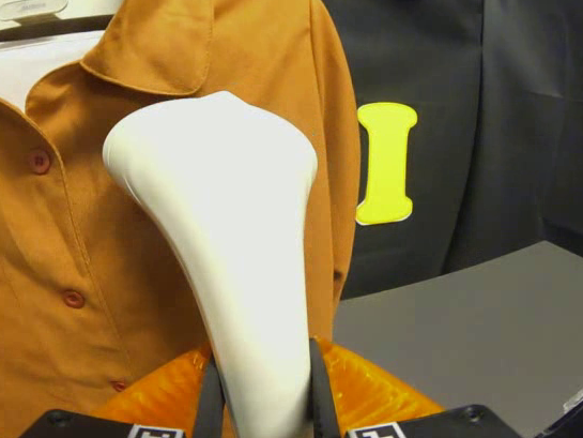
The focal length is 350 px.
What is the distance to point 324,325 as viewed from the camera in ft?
0.831

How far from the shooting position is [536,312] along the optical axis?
36.4 centimetres

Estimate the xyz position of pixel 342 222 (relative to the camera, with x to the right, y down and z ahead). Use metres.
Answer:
(0.036, 0.003, 0.245)

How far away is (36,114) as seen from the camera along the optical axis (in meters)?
0.145

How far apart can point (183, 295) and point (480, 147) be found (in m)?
1.024

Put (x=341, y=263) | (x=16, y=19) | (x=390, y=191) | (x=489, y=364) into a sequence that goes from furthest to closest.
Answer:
(x=390, y=191) > (x=489, y=364) > (x=341, y=263) > (x=16, y=19)

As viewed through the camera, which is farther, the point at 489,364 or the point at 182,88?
the point at 489,364

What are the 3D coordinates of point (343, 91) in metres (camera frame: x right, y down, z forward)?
(0.038, -0.103, 0.232)

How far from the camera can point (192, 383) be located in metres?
0.104

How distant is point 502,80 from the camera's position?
83.7 centimetres

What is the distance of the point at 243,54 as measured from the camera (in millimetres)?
191

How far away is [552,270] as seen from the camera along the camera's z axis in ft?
1.492

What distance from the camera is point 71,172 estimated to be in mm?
168

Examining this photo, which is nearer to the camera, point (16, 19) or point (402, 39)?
point (16, 19)

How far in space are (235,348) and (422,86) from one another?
2.864 feet

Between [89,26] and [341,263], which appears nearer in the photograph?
[89,26]

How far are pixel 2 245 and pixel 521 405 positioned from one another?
43.7cm

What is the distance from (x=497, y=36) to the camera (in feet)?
2.614

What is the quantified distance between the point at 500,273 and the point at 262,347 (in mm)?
490

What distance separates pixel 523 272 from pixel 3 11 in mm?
692

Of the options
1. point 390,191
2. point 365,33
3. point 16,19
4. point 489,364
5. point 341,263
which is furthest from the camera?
point 390,191

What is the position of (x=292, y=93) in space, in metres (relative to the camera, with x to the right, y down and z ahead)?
(0.001, -0.091, 0.210)

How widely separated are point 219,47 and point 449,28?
0.883m
